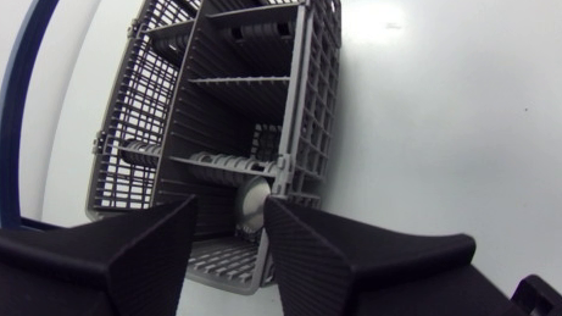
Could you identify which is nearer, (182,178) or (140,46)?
(182,178)

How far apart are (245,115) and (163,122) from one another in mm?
80

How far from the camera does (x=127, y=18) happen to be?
39.4cm

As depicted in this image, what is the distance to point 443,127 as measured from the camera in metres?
0.205

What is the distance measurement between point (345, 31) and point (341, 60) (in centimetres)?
3.4

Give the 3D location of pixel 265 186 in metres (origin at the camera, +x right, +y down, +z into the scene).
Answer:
(-0.007, 0.013, 0.132)

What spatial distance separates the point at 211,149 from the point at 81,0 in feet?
1.914

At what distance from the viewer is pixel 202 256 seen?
15.8 cm

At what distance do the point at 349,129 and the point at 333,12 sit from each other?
98mm

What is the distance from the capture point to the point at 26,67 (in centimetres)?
6.3

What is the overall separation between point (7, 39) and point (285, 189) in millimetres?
588

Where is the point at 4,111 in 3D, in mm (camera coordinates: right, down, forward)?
(-94, -14, 58)

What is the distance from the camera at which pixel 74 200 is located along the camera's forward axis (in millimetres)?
361

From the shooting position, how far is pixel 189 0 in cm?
22.1

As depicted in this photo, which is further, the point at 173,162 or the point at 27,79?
the point at 173,162

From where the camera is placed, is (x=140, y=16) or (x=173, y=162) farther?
(x=140, y=16)

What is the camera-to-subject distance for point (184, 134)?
0.164 metres

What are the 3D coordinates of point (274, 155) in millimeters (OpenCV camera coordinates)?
(-5, -2, 245)

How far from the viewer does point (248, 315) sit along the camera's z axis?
235mm

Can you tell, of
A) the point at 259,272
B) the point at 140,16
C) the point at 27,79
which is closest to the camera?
the point at 27,79

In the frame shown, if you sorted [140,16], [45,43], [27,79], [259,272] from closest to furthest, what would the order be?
[27,79] → [259,272] → [140,16] → [45,43]

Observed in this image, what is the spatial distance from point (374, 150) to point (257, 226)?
0.135 metres

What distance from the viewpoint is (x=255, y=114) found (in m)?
0.215
